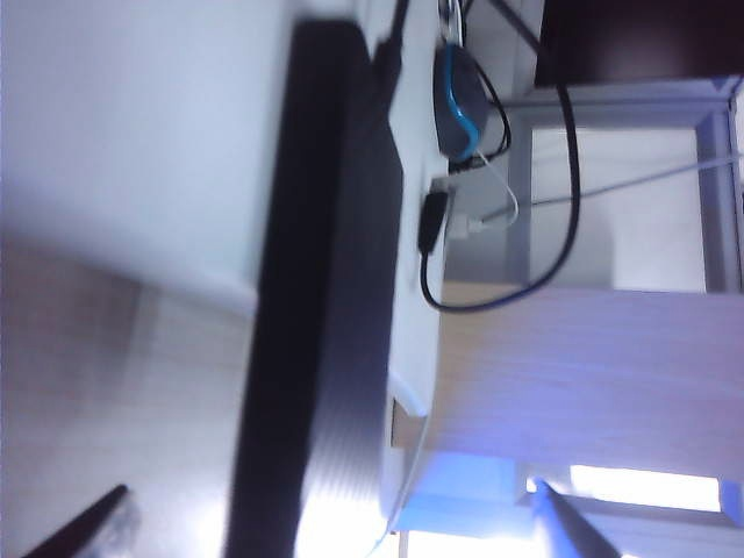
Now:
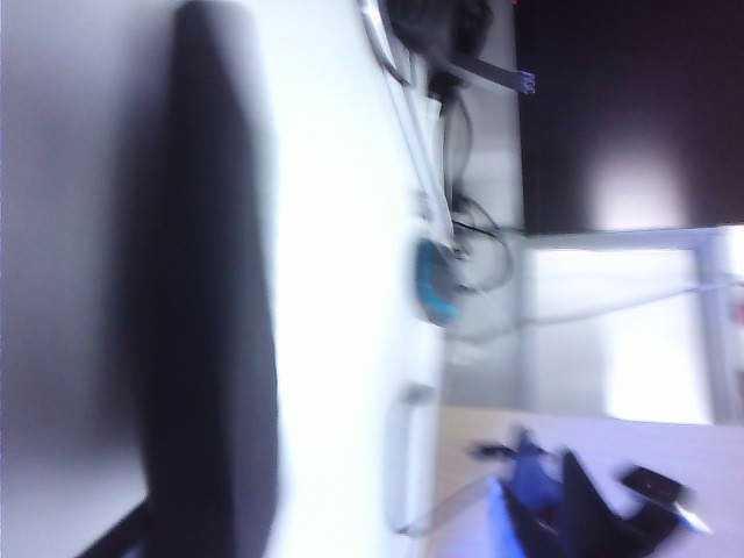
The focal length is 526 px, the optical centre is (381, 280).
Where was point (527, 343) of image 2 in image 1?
[521, 224]
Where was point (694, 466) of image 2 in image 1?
[696, 333]
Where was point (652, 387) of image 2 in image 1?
[647, 267]
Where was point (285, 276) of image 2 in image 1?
out of view
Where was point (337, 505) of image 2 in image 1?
hidden
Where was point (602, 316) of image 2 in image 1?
[600, 197]
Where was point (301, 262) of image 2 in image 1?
out of view
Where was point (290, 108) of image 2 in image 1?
out of view
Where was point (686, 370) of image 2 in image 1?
[682, 250]
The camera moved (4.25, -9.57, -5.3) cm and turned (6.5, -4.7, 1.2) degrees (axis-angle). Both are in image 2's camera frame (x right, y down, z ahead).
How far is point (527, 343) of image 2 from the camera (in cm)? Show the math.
In image 1: (521, 224)
Lens distortion: small
Corrected for the turn = (521, 224) rotated by (-6.5, 4.7, -1.2) degrees = (567, 280)
Disparity in y = 280 - 343 = -63 px
Pixels from centre = 280 - 280 = 0 px
Depth = (focal length × move down - pixels from centre × move ahead) / disparity = (526 × (-9.57) - 0 × (-5.3)) / (-63) = (-5033.82 - 0) / (-63) = -5033.82 / (-63) = 79.9 cm
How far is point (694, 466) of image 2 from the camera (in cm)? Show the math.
In image 1: (696, 333)
Lens distortion: small
Corrected for the turn = (696, 333) rotated by (-6.5, 4.7, -1.2) degrees = (766, 391)
Disparity in y = 391 - 466 = -75 px
Pixels from centre = 391 - 280 = 111 px
Depth = (focal length × move down - pixels from centre × move ahead) / disparity = (526 × (-9.57) - 111 × (-5.3)) / (-75) = (-5033.82 - (-588.3)) / (-75) = -4445.52 / (-75) = 59.3 cm
